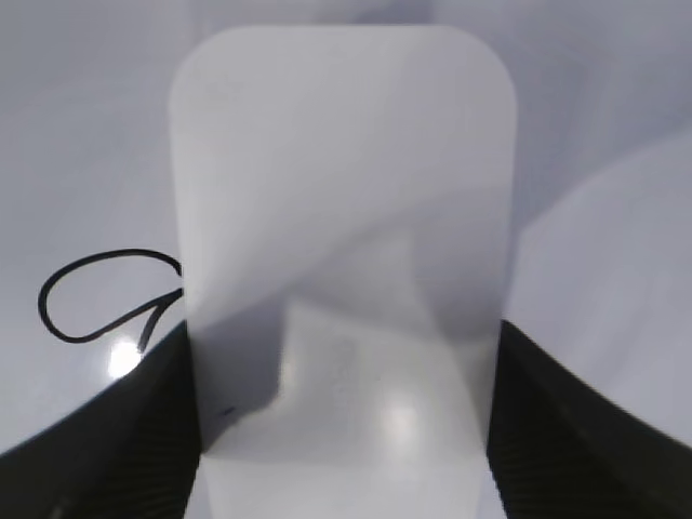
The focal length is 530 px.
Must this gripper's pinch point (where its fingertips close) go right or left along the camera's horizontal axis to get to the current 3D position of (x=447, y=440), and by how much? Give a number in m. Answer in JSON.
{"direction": "right", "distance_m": 0.021}

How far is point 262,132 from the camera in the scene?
91mm

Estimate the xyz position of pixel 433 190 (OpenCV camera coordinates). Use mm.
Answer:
(15, -9, 93)

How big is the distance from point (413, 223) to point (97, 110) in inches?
3.90

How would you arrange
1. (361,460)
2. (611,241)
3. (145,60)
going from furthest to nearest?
1. (611,241)
2. (145,60)
3. (361,460)

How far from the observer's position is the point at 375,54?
0.087m

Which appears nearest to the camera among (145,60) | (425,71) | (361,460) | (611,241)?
(425,71)

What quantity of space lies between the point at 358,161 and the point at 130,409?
0.176 feet

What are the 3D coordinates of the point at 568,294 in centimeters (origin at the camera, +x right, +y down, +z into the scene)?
(7.1, 1.8, 17.2)

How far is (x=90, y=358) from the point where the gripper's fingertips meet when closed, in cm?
9.4

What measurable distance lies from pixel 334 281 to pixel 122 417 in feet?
0.134

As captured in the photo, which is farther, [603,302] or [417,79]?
[603,302]

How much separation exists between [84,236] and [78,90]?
1.63 inches

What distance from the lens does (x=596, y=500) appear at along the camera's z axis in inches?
2.69

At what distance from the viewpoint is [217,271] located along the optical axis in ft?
0.321

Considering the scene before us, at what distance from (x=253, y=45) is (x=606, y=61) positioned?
10.7cm

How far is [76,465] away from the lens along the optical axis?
0.067m

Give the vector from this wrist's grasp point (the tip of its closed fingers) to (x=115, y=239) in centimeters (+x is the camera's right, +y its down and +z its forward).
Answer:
(-6.7, -2.5, 3.5)

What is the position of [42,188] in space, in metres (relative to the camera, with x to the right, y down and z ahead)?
(-0.086, -0.014, 0.151)

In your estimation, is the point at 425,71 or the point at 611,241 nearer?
the point at 425,71

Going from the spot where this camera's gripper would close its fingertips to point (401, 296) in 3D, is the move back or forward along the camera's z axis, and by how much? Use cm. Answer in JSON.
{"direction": "back", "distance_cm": 2.2}

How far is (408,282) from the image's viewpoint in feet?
0.322

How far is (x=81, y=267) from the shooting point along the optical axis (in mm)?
158

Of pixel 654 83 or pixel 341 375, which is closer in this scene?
pixel 341 375

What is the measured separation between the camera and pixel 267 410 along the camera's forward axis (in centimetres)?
10.7

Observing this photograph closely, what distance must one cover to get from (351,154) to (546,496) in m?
0.064

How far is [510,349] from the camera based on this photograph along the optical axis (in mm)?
100
